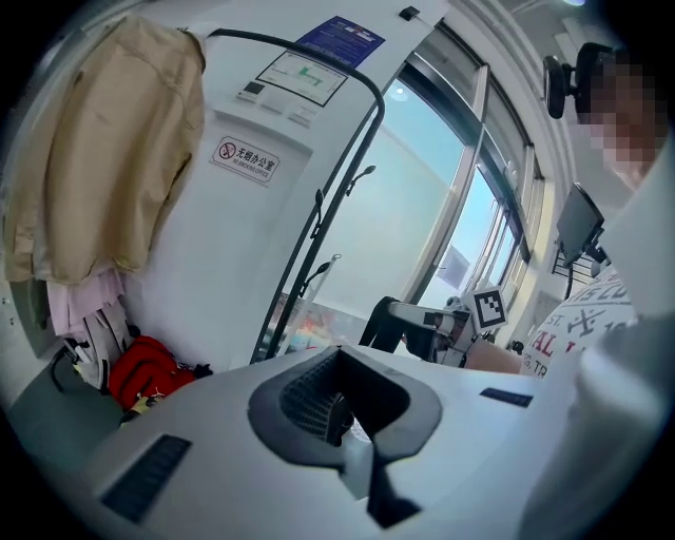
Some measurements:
Next, the distance between the surface at x=353, y=296 and the surface at x=224, y=278. Report lengths in cm. Tell me briefly.

Estimated: 81.0 cm.

How far is the surface at x=224, y=278 from where the picture was taken in cm? Tell me briefly.

The surface at x=224, y=278 sits about 55.2 cm away.

Find the depth of the surface at x=249, y=166. Report lengths in cm. Tell me briefly.

The surface at x=249, y=166 sits about 47.5 cm away.

Along the camera's viewing axis, how much farther is the surface at x=325, y=330 than the surface at x=245, y=180 in cm? Tell me briefly.

76.0 cm, approximately.

distance from camera to the surface at x=329, y=160 in cm? Tell me briefly.

About 51.8 cm.

Which one is closer up, the surface at x=228, y=197 or the surface at x=353, y=296? Tell me briefly.

Going with the surface at x=228, y=197.

Estimate the real-world distance between the surface at x=228, y=197 and the surface at x=325, y=330. Report lengths in cm. Tell me briefly.

That's roughly 111.3 cm.

